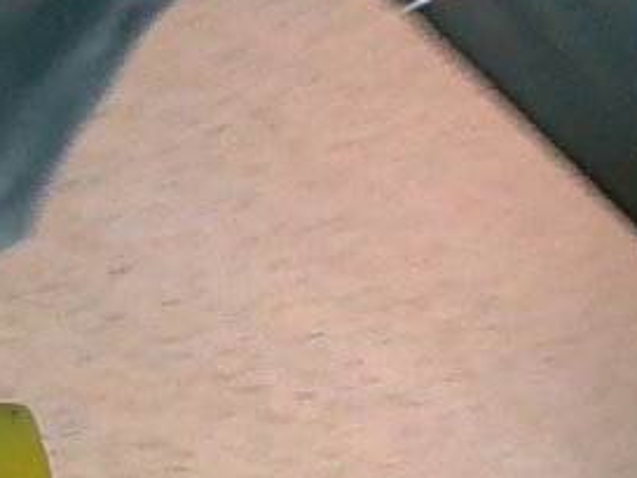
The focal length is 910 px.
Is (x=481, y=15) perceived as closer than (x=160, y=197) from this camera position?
No

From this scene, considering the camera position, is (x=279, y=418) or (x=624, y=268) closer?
(x=279, y=418)

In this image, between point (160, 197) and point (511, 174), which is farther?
point (511, 174)

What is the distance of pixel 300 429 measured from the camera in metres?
0.397

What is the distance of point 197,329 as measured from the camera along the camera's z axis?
37.8 centimetres

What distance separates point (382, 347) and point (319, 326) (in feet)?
0.120

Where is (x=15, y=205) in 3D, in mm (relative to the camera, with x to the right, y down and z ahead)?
(-97, -12, 319)

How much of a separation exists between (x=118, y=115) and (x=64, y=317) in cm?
8.0

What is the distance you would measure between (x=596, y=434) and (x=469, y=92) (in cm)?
20.4

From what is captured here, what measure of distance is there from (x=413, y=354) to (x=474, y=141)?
12.6 centimetres

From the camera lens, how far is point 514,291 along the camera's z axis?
1.607 feet

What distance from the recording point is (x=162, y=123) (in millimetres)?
384

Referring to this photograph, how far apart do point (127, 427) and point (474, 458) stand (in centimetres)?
17.6

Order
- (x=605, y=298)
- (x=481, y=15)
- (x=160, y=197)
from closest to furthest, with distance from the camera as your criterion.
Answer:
(x=160, y=197) < (x=481, y=15) < (x=605, y=298)

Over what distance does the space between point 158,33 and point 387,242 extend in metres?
0.143

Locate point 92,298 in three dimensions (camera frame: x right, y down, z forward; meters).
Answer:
(-0.080, 0.020, 0.355)

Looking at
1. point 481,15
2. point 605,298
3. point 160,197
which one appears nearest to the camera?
point 160,197

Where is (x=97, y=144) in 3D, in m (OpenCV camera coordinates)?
(-0.083, -0.037, 0.366)

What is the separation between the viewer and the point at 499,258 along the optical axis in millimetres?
488

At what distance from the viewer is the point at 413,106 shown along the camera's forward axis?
0.471m

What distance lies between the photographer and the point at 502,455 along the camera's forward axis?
1.518 ft

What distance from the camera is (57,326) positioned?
1.135 feet

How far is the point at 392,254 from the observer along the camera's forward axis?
0.444m
